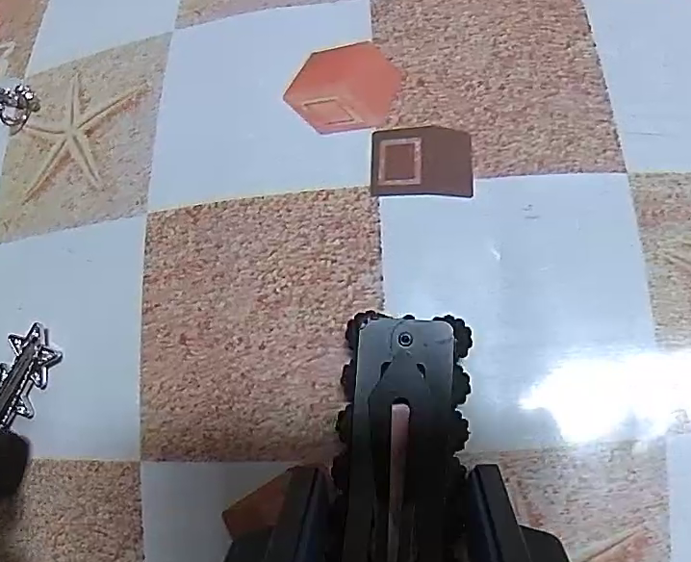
(1) distance from camera to the surface at [440, 471], in centimetres?
Solution: 11.9 cm from the camera.
(2) Okay, the surface at [72, 152] versus the surface at [485, 383]: which one's closer to the camera?
Solution: The closer one is the surface at [485, 383].
(3) Estimate the distance from the camera to the surface at [241, 279]. In centimetres, please.
Solution: It's about 14.9 cm away.
